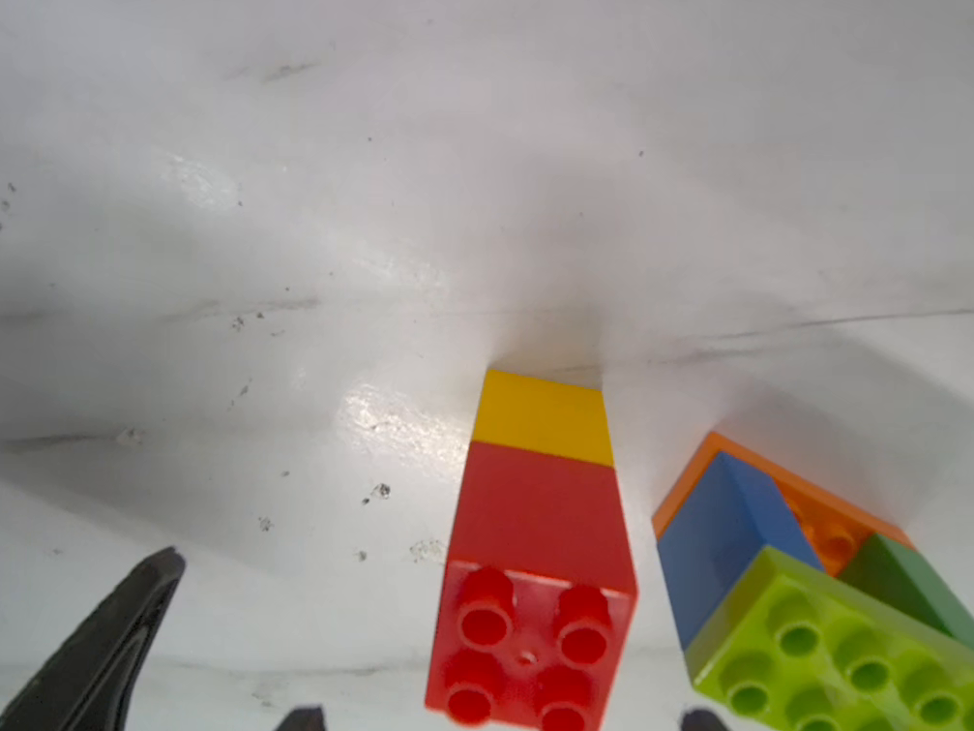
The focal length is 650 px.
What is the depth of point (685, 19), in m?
0.140
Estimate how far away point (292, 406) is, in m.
0.180
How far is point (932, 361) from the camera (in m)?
0.163
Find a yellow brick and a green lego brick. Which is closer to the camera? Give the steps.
Yellow brick: at (538, 416), depth ≈ 15.1 cm
Green lego brick: at (815, 662), depth ≈ 12.8 cm
Compare the depths: 12.8 < 15.1
Closer: green lego brick
